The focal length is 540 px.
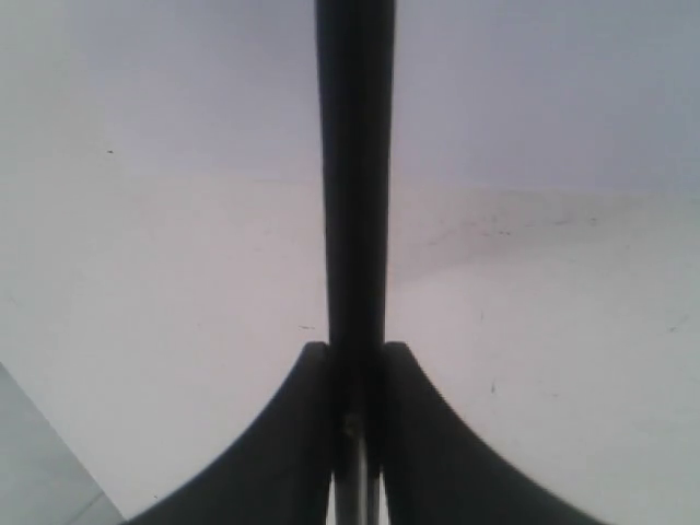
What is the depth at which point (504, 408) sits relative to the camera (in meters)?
0.154

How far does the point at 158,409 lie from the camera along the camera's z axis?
0.264 meters

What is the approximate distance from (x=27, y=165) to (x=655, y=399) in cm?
22.9

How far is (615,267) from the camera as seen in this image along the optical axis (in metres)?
0.118

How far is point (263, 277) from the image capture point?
0.178 metres

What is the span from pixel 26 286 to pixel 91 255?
7.1cm

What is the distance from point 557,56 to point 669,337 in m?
0.066

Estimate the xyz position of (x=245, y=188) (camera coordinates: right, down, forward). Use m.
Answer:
(-0.031, -0.015, 0.162)

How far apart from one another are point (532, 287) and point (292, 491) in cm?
8.5

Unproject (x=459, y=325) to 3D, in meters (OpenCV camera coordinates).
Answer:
(0.031, 0.024, 0.147)

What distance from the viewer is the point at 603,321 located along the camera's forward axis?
12.6 cm

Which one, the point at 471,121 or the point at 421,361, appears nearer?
the point at 471,121

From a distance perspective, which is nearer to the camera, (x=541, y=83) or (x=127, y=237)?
(x=541, y=83)

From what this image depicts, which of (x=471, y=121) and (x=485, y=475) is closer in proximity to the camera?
(x=485, y=475)

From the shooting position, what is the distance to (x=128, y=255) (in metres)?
0.211

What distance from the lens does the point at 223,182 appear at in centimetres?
16.6

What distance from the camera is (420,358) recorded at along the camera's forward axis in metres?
0.160
